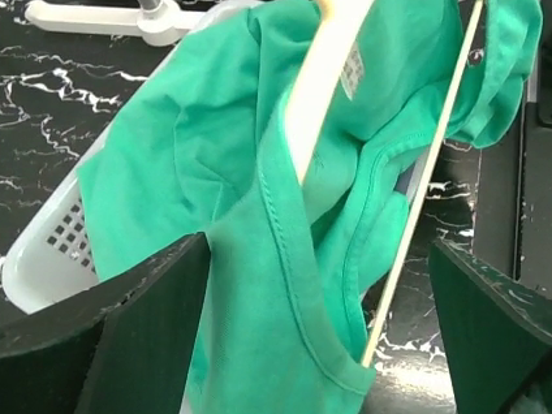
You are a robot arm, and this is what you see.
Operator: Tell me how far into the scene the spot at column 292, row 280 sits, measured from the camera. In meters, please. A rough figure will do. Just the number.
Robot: 0.13
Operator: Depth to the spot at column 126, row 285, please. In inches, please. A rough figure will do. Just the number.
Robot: 4
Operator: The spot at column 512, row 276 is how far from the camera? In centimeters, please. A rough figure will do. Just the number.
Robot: 45
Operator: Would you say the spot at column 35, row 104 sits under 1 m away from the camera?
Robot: Yes
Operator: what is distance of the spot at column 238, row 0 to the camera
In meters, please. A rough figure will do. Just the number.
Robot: 0.51
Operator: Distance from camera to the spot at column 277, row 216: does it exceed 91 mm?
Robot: Yes
